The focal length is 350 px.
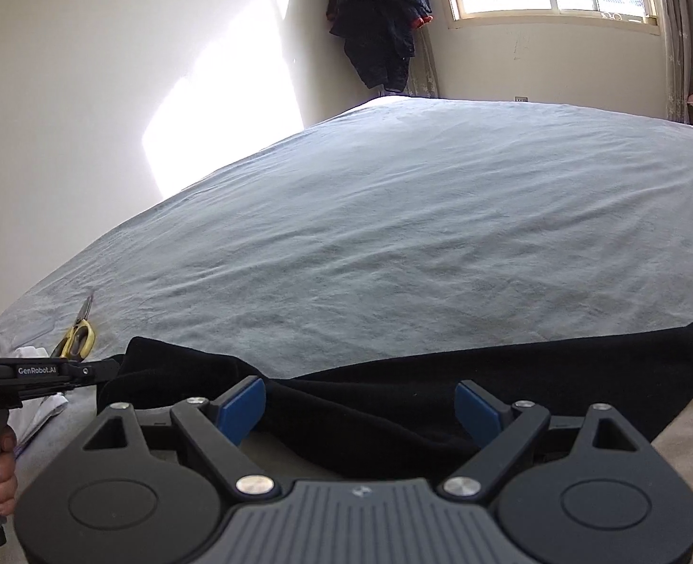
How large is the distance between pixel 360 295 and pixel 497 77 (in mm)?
2238

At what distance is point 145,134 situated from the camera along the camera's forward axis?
1245mm

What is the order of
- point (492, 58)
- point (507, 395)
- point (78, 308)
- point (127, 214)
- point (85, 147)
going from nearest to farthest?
1. point (507, 395)
2. point (78, 308)
3. point (85, 147)
4. point (127, 214)
5. point (492, 58)

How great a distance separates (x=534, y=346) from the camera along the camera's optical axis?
20.7cm

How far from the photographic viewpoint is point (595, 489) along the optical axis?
0.044 metres

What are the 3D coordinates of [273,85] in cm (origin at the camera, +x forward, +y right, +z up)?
(169.8, -40.4, 107.1)

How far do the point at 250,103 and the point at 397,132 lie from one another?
3.636 feet

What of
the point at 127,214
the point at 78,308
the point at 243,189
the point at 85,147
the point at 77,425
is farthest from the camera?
the point at 127,214

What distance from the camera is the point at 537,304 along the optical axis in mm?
251

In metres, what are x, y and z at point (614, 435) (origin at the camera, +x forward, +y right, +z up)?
(0.063, 0.066, -0.037)

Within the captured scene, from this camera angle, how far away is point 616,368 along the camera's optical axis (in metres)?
0.174

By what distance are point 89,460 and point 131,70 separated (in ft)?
5.418

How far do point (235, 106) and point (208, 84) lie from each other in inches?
7.63

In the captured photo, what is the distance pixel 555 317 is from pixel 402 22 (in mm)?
2173

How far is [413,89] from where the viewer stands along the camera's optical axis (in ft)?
6.949

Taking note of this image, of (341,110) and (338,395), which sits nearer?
(338,395)

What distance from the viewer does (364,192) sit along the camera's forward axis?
518 millimetres

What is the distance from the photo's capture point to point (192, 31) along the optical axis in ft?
4.071

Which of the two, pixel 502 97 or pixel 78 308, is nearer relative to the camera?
pixel 78 308

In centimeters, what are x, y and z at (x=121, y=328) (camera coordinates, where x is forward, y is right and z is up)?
(37.2, -27.8, -5.4)

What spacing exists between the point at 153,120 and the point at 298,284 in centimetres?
139.1

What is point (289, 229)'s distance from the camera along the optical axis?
0.470 m

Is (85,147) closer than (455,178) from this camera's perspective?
No
